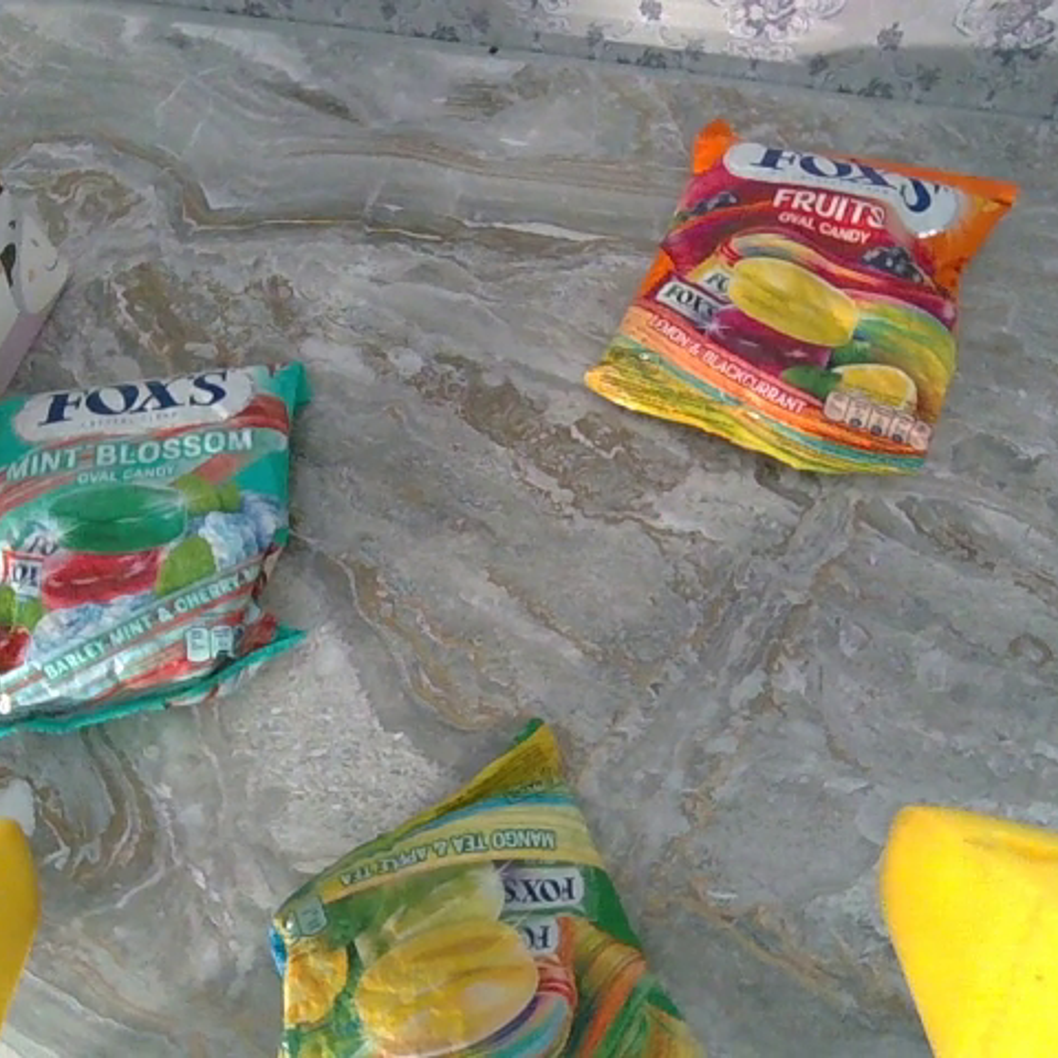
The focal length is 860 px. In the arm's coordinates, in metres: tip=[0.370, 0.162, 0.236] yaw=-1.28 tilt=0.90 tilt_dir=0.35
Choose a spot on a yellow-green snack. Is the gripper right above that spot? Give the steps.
Yellow-green snack: at (461, 937)
Going straight down, the gripper lands at: (507, 914)
Offset right in the picture ≈ -0.013 m
Offset up in the picture ≈ -0.006 m
Picture right, in the arm's axes = (cos(yaw), sin(yaw)) = (cos(-1.28), sin(-1.28)) = (0.287, -0.958)
Picture up, in the arm's axes = (-sin(yaw), cos(yaw)) = (0.958, 0.287)
Move = offset right · picture right + offset up · picture up = -0.013 · (0.287, -0.958) + (-0.006) · (0.958, 0.287) = (-0.009, 0.011) m
Target = tip + move = (0.370, 0.162) + (-0.009, 0.011) = (0.361, 0.173) m
Distance to move = √((-0.009)² + 0.011²) = 0.014 m
Lined up (within 0.02 m)? 0.014 < 0.02, so yes
